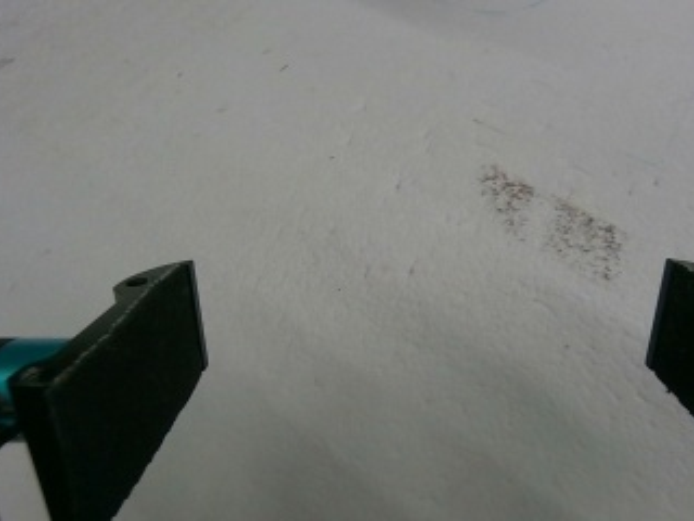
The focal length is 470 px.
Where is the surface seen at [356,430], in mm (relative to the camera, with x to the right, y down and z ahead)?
(3, 44, 121)

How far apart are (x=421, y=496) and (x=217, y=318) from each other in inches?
2.93

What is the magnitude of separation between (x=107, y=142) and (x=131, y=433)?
0.145 metres

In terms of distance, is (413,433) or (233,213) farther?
(233,213)

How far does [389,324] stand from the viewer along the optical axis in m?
0.135

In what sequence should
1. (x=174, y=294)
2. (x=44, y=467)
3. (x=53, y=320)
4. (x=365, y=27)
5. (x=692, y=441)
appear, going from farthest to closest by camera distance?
(x=365, y=27), (x=53, y=320), (x=692, y=441), (x=174, y=294), (x=44, y=467)

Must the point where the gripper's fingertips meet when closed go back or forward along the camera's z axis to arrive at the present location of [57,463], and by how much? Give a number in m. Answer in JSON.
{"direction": "back", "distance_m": 0.052}

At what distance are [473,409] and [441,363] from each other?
0.048 feet

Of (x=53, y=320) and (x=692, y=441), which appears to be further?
(x=53, y=320)

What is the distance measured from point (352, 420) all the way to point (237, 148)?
107 mm

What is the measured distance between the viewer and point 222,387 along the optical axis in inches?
5.13

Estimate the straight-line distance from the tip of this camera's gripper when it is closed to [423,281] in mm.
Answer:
31

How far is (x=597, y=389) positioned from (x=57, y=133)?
0.685ft

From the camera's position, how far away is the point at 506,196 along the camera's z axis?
15.5 cm

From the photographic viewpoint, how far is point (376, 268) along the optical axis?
14.5 cm

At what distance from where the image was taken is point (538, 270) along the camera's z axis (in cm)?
13.9

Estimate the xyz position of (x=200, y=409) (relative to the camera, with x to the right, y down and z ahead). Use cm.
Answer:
(-3.9, 4.0, 12.8)

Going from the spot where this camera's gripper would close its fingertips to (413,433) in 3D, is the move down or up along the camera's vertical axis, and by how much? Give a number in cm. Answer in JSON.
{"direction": "down", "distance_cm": 3.8}

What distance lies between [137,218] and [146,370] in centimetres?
10.0

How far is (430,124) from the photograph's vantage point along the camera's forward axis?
174 millimetres

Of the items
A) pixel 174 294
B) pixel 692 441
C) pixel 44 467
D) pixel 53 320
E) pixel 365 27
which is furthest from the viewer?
pixel 365 27

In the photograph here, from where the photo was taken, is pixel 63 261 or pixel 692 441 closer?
pixel 692 441

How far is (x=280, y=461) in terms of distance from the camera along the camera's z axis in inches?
4.69

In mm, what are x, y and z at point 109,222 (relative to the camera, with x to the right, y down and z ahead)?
(-80, -13, 164)

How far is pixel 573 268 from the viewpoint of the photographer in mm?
138

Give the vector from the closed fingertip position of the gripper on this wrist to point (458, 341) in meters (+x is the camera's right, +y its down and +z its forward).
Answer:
(0.016, 0.016, 0.019)

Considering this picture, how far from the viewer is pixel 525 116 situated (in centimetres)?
17.3
